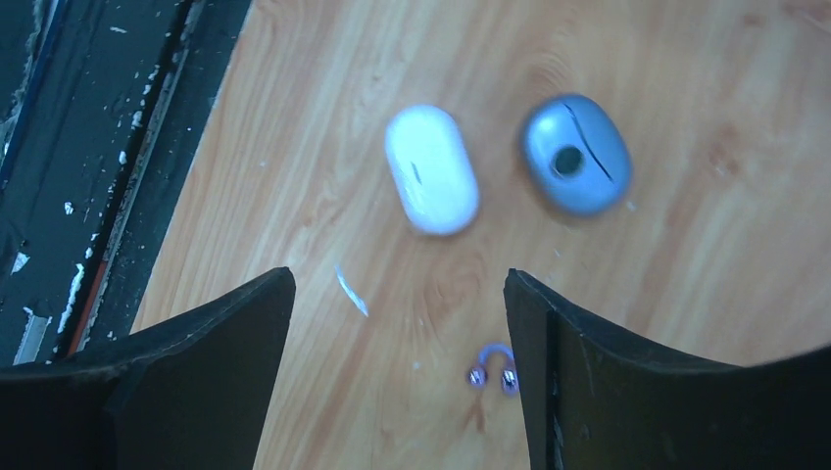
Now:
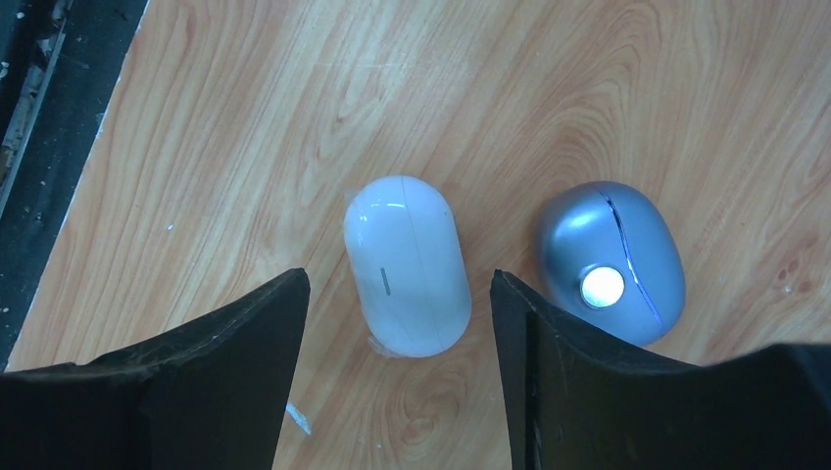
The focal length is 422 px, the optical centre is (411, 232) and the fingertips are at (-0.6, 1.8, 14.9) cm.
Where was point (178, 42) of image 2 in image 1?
[267, 39]
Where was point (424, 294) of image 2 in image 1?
[445, 183]
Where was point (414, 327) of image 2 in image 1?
[439, 208]
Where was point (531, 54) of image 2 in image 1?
[503, 22]
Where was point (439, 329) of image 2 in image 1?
[457, 210]
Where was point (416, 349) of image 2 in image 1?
[443, 226]
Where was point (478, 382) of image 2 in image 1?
[492, 264]
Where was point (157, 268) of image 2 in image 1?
[253, 195]
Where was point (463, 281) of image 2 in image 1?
[470, 174]
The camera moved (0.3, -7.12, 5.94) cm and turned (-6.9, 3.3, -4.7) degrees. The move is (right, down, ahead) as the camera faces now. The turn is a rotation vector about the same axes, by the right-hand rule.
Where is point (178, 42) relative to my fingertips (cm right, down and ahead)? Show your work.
In image 1: (267, 39)
Lens distortion: small
With the camera's turn undone = (267, 39) rotated by (6.9, -3.3, 4.7) degrees = (248, -45)
Parallax in y = -45 − 42 = -87 px
Pixels from centre = -45 − 232 = -277 px
Depth = (focal length × move down − pixels from centre × move ahead) / parallax = (422 × (-7.12) − (-277) × 5.94) / (-87) = (-3004.64 − (-1645.38)) / (-87) = -1359.26 / (-87) = 15.6 cm
Right of the camera = (x − centre x) × depth / focal length = (178 − 411) × 15.6 / 422 = -8.6 cm
Down from the camera = (y − centre y) × depth / focal length = (42 − 232) × 15.6 / 422 = -7.0 cm
From the fingertips = (right, down, depth) − fingertips = (-8.6, -7.0, 15.6) − (-0.6, 1.8, 14.9) = (-8.0, -8.8, 0.7) cm
Is that point where the fingertips would close? no
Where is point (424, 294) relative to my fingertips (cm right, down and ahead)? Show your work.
In image 1: (445, 183)
Lens distortion: small
With the camera's turn undone = (445, 183) rotated by (6.9, -3.3, 4.7) degrees = (427, 133)
Parallax in y = 133 − 294 = -161 px
Pixels from centre = 133 − 232 = -99 px
Depth = (focal length × move down − pixels from centre × move ahead) / parallax = (422 × (-7.12) − (-99) × 5.94) / (-161) = (-3004.64 − (-588.06)) / (-161) = -2416.58 / (-161) = 15.0 cm
Right of the camera = (x − centre x) × depth / focal length = (424 − 411) × 15.0 / 422 = 0.5 cm
Down from the camera = (y − centre y) × depth / focal length = (294 − 232) × 15.0 / 422 = 2.2 cm
From the fingertips = (right, down, depth) − fingertips = (0.5, 2.2, 15.0) − (-0.6, 1.8, 14.9) = (1.1, 0.4, 0.1) cm
Is that point where the fingertips would close? yes
